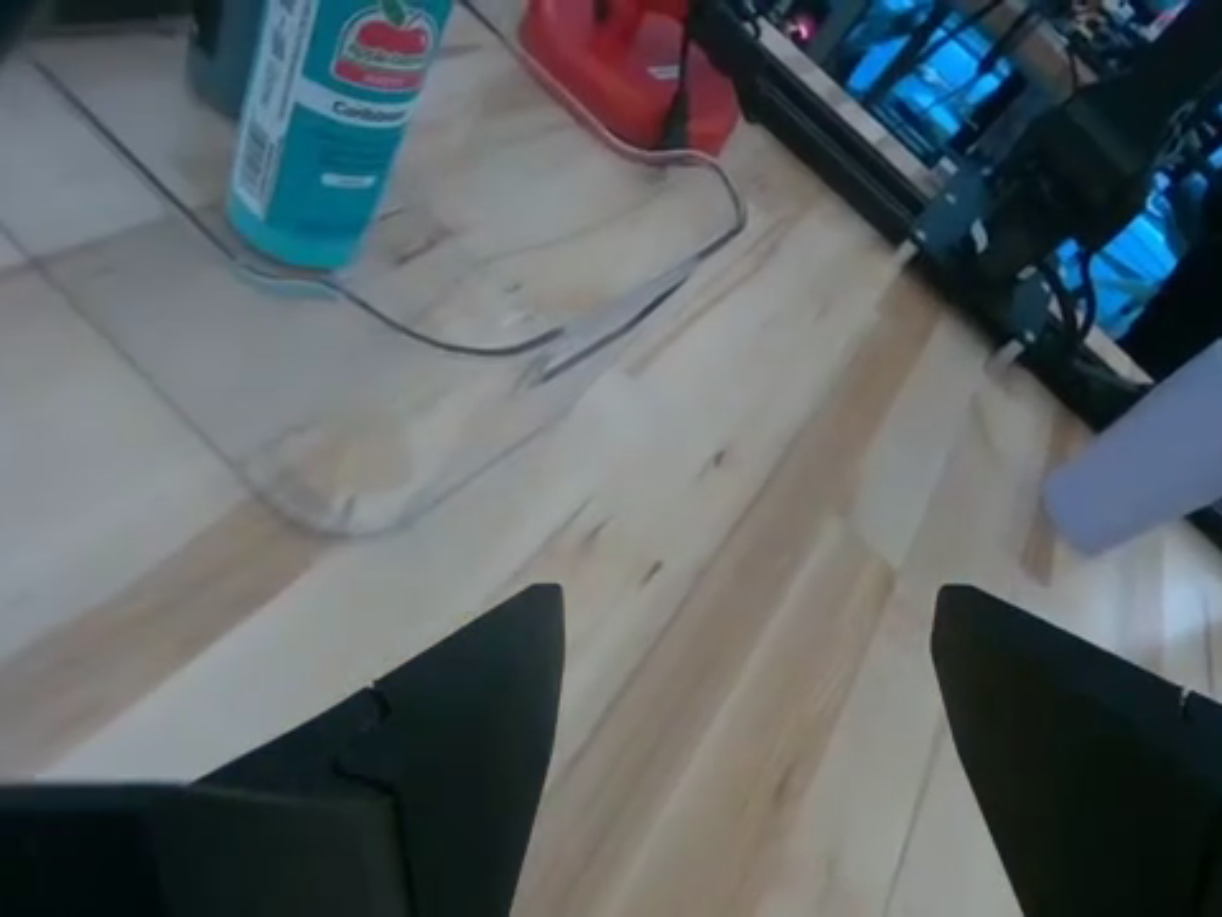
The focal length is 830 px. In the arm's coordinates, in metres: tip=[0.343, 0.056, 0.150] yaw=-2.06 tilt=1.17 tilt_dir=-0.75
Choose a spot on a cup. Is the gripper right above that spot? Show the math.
Cup: at (1174, 447)
Spot straight below the gripper: (412, 908)
Offset right in the image ≈ 0.337 m
Offset up in the image ≈ 0.256 m
Image right, in the arm's axes = (cos(yaw), sin(yaw)) = (cos(-2.06), sin(-2.06)) = (-0.470, -0.883)
Image up, in the arm's axes = (-sin(yaw), cos(yaw)) = (0.883, -0.470)
Move = offset right × image right + offset up × image up = 0.337 × (-0.470, -0.883) + 0.256 × (0.883, -0.470) = (0.068, -0.418) m
Target = tip + move = (0.343, 0.056) + (0.068, -0.418) = (0.411, -0.362) m
Distance to move = √(0.068² + (-0.418)²) = 0.423 m
Lined up (within 0.02 m)? 0.423 ≥ 0.02, so no
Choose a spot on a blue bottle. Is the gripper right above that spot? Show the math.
Blue bottle: at (332, 128)
Spot straight below the gripper: (412, 908)
Offset right in the image ≈ -0.096 m
Offset up in the image ≈ 0.197 m
Image right, in the arm's axes = (cos(yaw), sin(yaw)) = (cos(-2.06), sin(-2.06)) = (-0.470, -0.883)
Image up, in the arm's axes = (-sin(yaw), cos(yaw)) = (0.883, -0.470)
Move = offset right × image right + offset up × image up = -0.096 × (-0.470, -0.883) + 0.197 × (0.883, -0.470) = (0.219, -0.008) m
Target = tip + move = (0.343, 0.056) + (0.219, -0.008) = (0.562, 0.048) m
Distance to move = √(0.219² + (-0.008)²) = 0.219 m
Lined up (within 0.02 m)? 0.219 ≥ 0.02, so no
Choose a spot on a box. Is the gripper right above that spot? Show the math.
Box: at (484, 322)
Spot straight below the gripper: (412, 908)
Offset right in the image ≈ -0.023 m, after correcting for the viewing angle (in raw pixels, the point is right of the landing spot)
Offset up in the image ≈ 0.220 m
Image right, in the arm's axes = (cos(yaw), sin(yaw)) = (cos(-2.06), sin(-2.06)) = (-0.470, -0.883)
Image up, in the arm's axes = (-sin(yaw), cos(yaw)) = (0.883, -0.470)
Move = offset right × image right + offset up × image up = -0.023 × (-0.470, -0.883) + 0.220 × (0.883, -0.470) = (0.205, -0.083) m
Target = tip + move = (0.343, 0.056) + (0.205, -0.083) = (0.548, -0.027) m
Distance to move = √(0.205² + (-0.083)²) = 0.221 m
Lined up (within 0.02 m)? 0.221 ≥ 0.02, so no
